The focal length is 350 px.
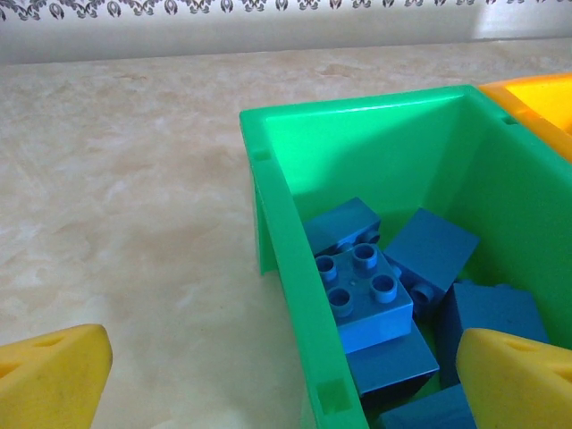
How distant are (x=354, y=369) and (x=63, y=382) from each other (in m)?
0.090

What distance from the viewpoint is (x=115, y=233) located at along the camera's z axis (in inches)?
8.46

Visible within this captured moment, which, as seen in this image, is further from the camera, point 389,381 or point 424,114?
point 424,114

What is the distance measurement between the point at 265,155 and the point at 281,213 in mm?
32

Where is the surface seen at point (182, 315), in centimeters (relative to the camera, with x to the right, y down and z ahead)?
(-4.9, 5.0, 17.8)

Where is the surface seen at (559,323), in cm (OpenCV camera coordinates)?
(11.2, 4.2, 13.9)

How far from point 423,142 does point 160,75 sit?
283mm

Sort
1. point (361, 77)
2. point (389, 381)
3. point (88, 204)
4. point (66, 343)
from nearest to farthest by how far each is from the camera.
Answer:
point (66, 343) < point (389, 381) < point (88, 204) < point (361, 77)

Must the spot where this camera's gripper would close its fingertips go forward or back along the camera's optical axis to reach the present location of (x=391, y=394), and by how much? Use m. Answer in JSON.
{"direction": "forward", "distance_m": 0.035}

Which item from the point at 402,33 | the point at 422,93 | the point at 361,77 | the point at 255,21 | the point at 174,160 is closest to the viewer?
the point at 422,93

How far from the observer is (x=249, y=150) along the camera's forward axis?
0.463 feet

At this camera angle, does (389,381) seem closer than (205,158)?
Yes

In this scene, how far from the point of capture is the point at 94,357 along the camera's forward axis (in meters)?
0.088

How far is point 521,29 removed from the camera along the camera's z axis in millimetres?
420

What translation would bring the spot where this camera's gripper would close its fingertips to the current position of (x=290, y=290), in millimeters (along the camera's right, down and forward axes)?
(2, -14, 5)

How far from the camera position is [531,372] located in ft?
0.223

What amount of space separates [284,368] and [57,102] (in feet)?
1.044

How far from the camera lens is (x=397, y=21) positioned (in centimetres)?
40.1

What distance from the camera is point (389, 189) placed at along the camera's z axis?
0.670 ft

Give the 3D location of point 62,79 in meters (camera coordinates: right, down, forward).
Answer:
(-0.222, -0.141, 0.354)

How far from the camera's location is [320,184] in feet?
0.616

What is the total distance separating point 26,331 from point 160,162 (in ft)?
0.450

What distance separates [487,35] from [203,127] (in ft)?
1.218

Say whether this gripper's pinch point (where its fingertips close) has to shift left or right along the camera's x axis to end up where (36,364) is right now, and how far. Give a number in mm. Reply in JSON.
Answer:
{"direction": "left", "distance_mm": 49}

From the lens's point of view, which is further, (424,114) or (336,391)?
(424,114)

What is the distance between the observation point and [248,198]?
234mm

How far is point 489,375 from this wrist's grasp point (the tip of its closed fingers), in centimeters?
5.0
